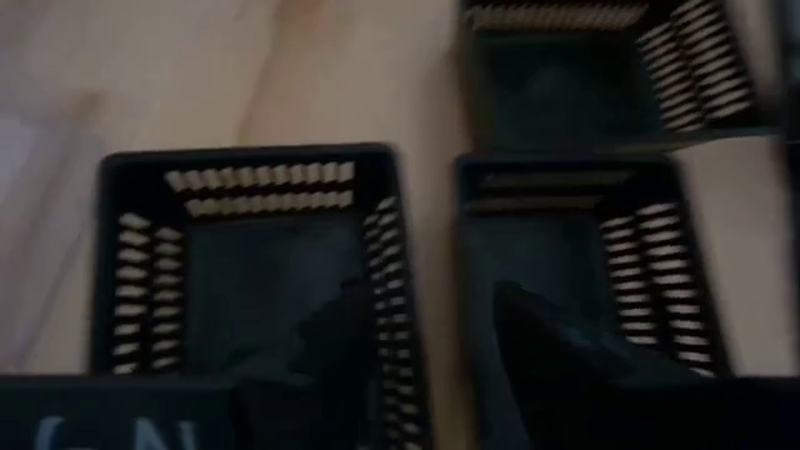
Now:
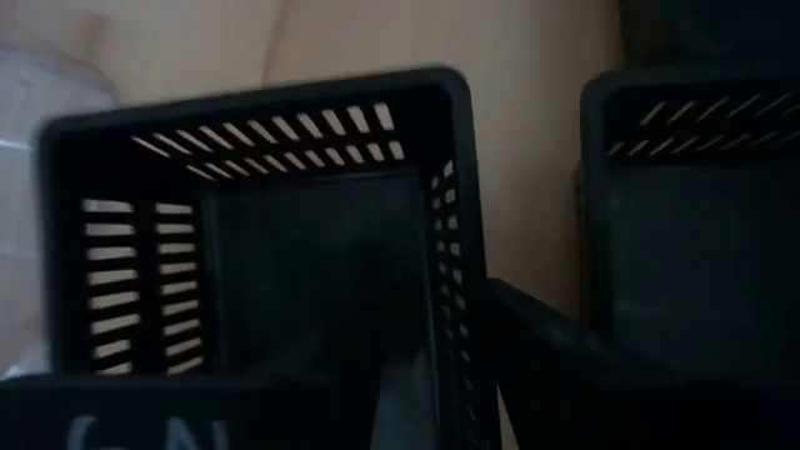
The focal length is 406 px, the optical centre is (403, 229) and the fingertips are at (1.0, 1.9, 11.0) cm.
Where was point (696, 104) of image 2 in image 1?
[520, 176]
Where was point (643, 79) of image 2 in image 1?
[485, 158]
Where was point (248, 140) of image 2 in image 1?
[241, 182]
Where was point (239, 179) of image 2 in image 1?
[217, 216]
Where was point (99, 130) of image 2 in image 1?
[149, 166]
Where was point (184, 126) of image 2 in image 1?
[200, 167]
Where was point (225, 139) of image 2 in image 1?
[226, 180]
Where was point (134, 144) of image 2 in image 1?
[163, 178]
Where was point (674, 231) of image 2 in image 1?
[512, 262]
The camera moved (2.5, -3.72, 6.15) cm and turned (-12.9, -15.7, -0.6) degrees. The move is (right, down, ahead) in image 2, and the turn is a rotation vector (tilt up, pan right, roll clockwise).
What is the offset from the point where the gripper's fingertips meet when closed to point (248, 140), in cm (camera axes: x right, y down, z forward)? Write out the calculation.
Match in image 1: (241, 182)
Lens distortion: small
With the camera's turn undone = (241, 182) rotated by (12.9, 15.7, 0.6) degrees = (356, 90)
Shift in x = 356 - 248 = 108 px
Pixels from centre = 356 - 403 = -47 px
Depth = (focal length * move right - pixels from centre * move ahead) / shift = (406 * 2.5 - (-47) * 6.15) / 108 = (1015 - (-289.05)) / 108 = 1304.05 / 108 = 12.1 cm
Right of the camera = (x - centre x) * depth / focal length = (248 - 403) * 12.1 / 406 = -4.6 cm
Down from the camera = (y - centre y) * depth / focal length = (140 - 229) * 12.1 / 406 = -2.7 cm
Offset = (right, down, depth) - fingertips = (-4.6, -2.7, 12.1) - (1.0, 1.9, 11.0) = (-5.6, -4.6, 1.1) cm
Would closing now pinch that exact spot? no
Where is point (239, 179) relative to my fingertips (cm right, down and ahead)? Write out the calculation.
Match in image 1: (217, 216)
Lens distortion: small
With the camera's turn undone = (217, 216) rotated by (12.9, 15.7, 0.6) degrees = (337, 125)
Shift in x = 337 - 239 = 98 px
Pixels from centre = 337 - 403 = -66 px
Depth = (focal length * move right - pixels from centre * move ahead) / shift = (406 * 2.5 - (-66) * 6.15) / 98 = (1015 - (-405.9)) / 98 = 1420.9 / 98 = 14.5 cm
Right of the camera = (x - centre x) * depth / focal length = (239 - 403) * 14.5 / 406 = -5.9 cm
Down from the camera = (y - centre y) * depth / focal length = (179 - 229) * 14.5 / 406 = -1.8 cm
Offset = (right, down, depth) - fingertips = (-5.9, -1.8, 14.5) - (1.0, 1.9, 11.0) = (-6.9, -3.7, 3.5) cm
Would closing now pinch that exact spot? no
